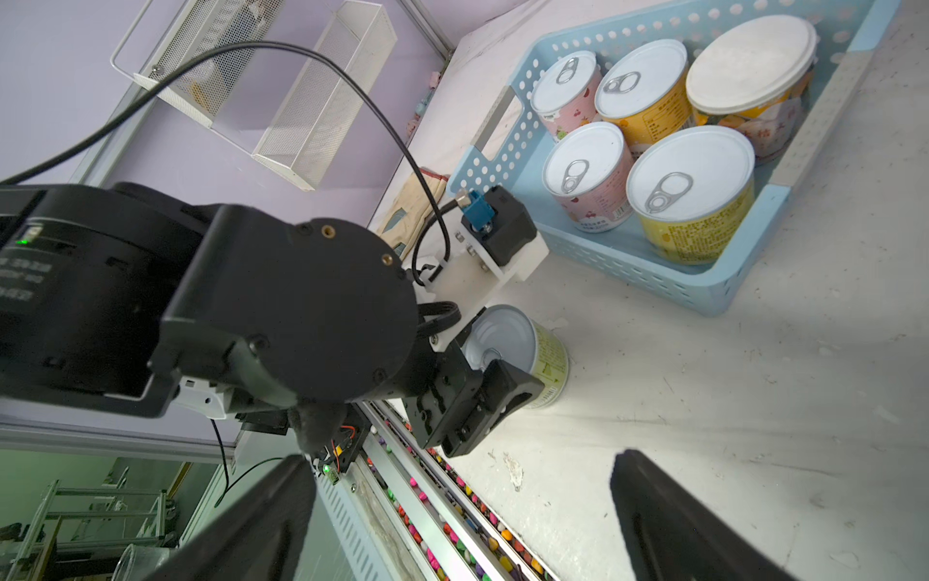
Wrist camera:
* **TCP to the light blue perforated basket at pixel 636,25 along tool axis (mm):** 309
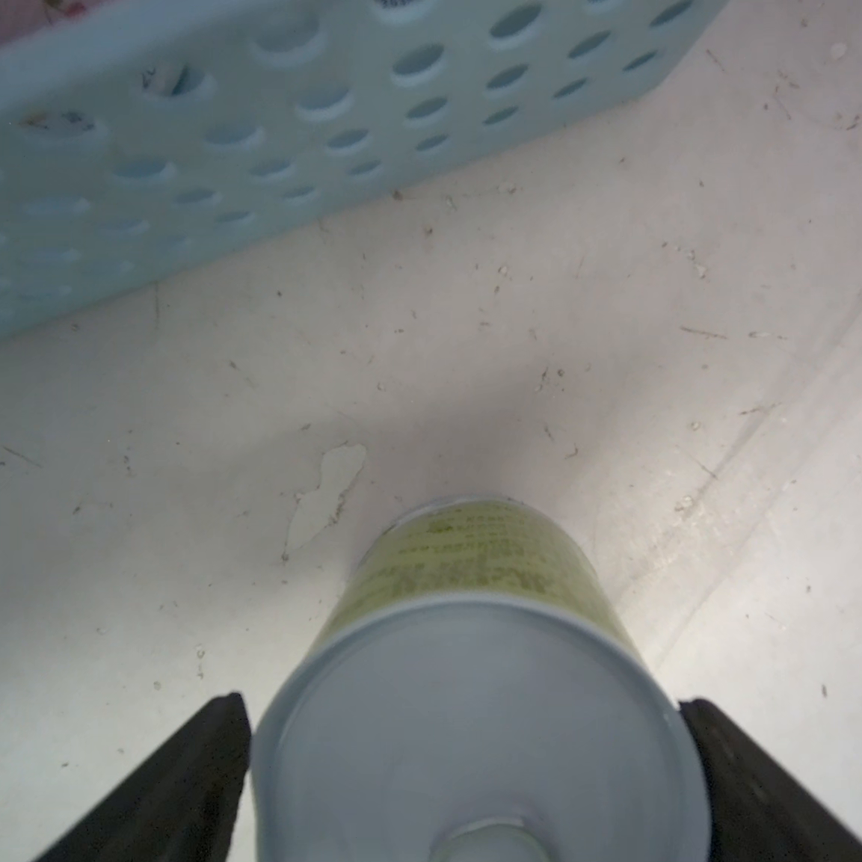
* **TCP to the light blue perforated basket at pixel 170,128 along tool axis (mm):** 11
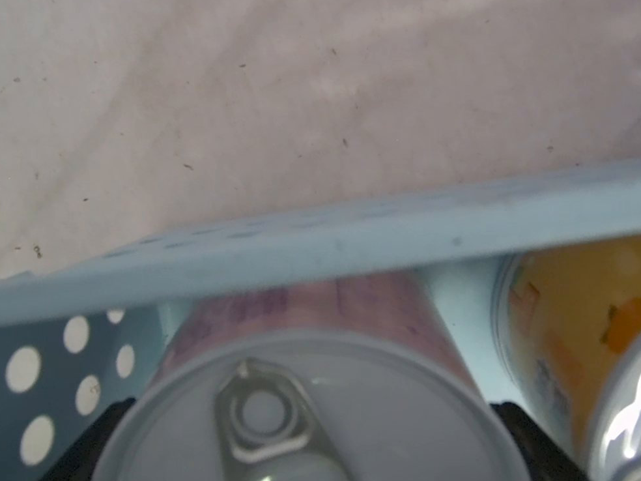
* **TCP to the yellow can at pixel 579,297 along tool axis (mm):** 8
